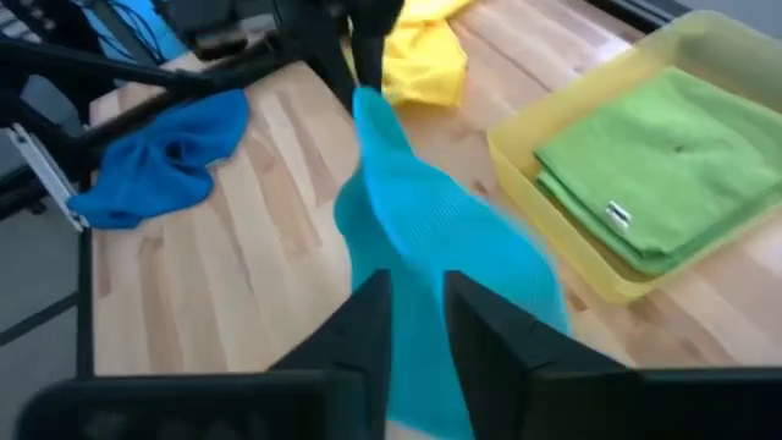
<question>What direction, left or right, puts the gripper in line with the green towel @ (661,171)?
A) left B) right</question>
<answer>B)</answer>
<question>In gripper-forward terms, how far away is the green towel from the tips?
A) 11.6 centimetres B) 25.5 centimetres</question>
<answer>B)</answer>
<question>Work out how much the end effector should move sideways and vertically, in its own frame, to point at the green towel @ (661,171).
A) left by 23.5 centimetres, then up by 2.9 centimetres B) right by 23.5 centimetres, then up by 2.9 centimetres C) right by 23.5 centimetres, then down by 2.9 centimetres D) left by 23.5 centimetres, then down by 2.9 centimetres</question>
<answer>C)</answer>
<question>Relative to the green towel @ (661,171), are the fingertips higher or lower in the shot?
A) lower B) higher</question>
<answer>A)</answer>
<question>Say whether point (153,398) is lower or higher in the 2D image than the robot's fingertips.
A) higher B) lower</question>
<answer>B)</answer>
